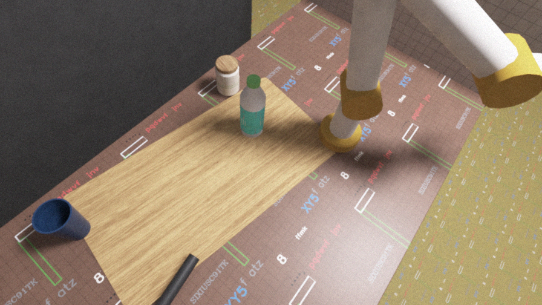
Camera distance of the jar at <227, 75>, in centimetres? Answer in a sentence. Answer: The camera is 76.3cm from the jar at <227, 75>.
Guess how far the cup at <57, 217> is from the lens. (in centimetres) Tell me briefly. Answer: Depth: 58.9cm.
Where along the depth axis is the surface at <189, 268>, counting from the camera, in centimetres? Answer in a sentence. Answer: It's about 58.6cm away.
